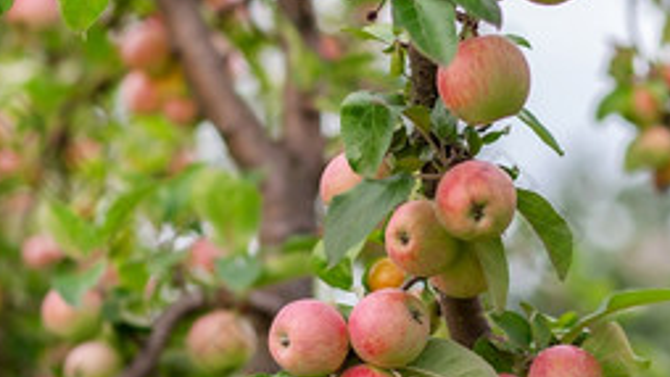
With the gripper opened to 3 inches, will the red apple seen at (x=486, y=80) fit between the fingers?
yes
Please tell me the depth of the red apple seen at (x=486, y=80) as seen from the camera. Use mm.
1225 millimetres
